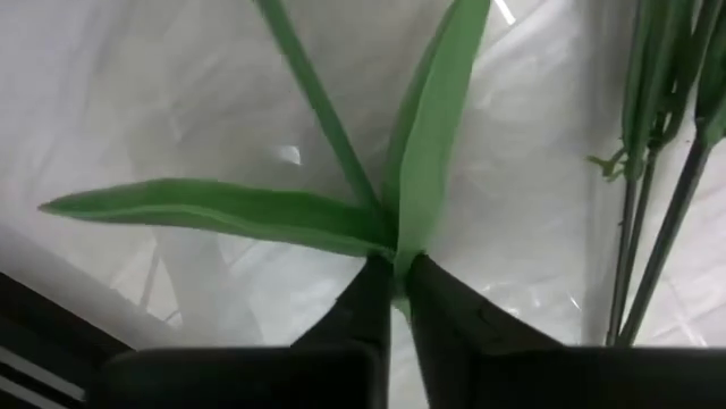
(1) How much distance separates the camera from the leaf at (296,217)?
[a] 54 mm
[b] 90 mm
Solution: b
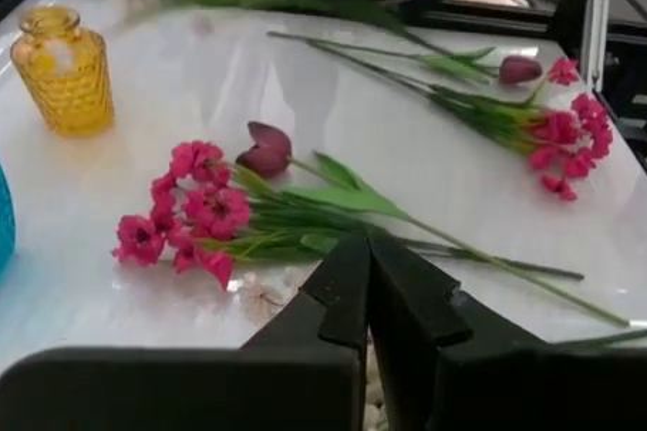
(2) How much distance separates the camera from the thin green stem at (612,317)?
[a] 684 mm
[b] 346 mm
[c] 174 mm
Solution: b
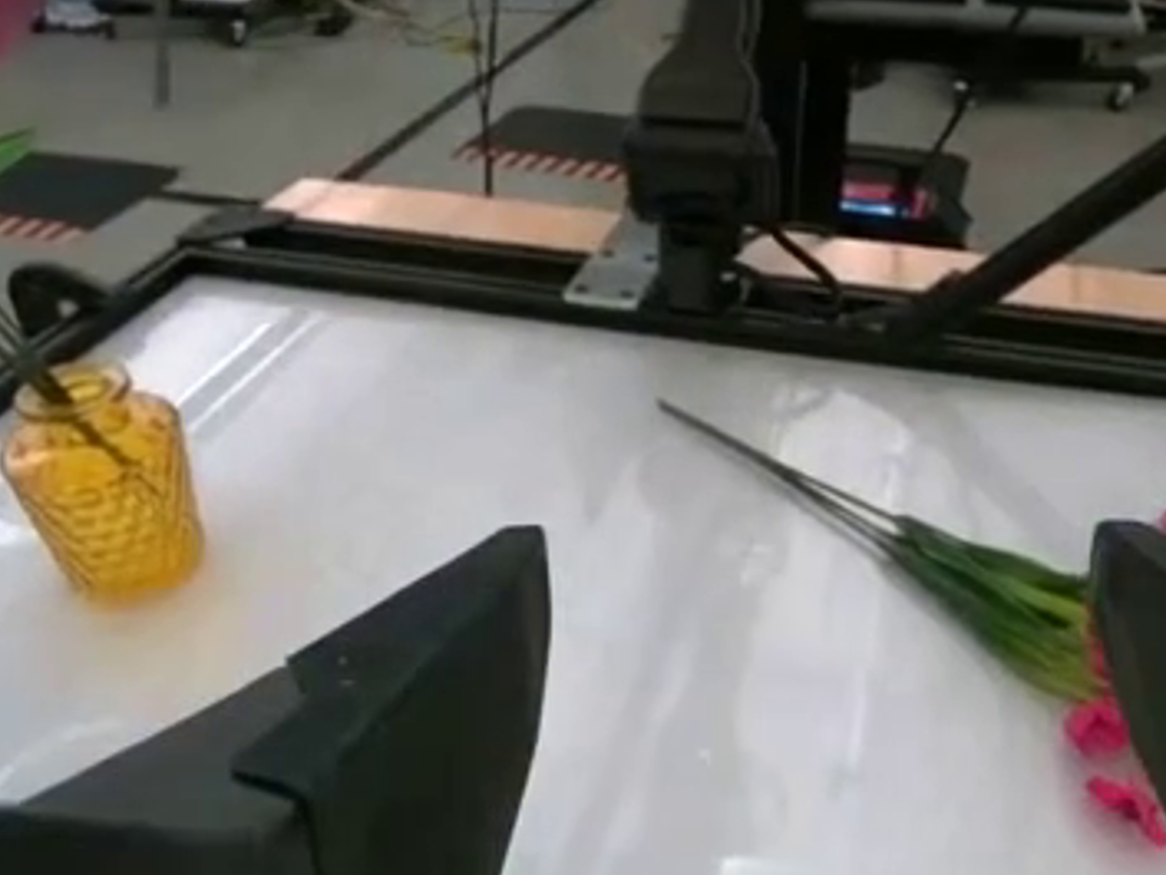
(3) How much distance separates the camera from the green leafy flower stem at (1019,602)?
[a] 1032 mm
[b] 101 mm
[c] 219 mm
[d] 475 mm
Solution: d
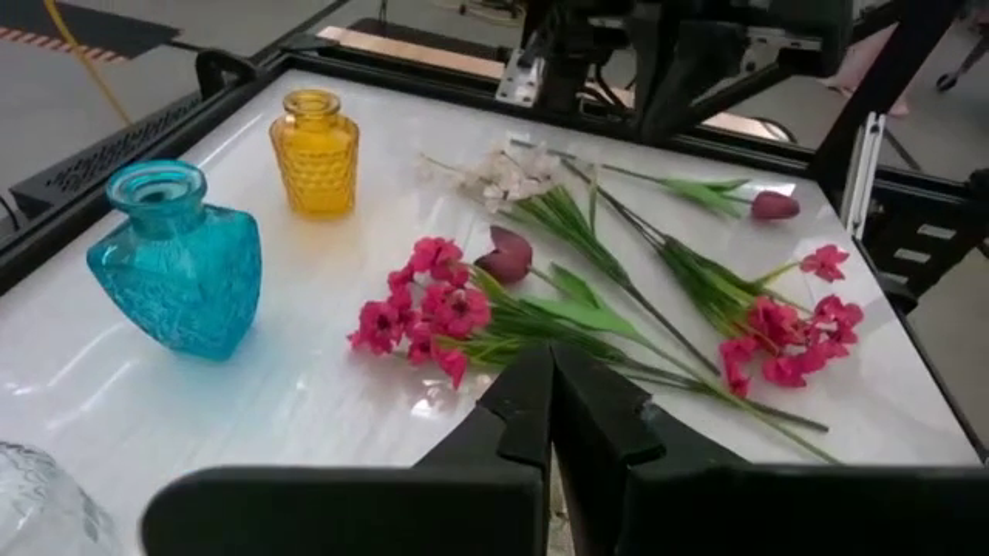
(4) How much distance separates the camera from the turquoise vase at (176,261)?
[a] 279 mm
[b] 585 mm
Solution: a
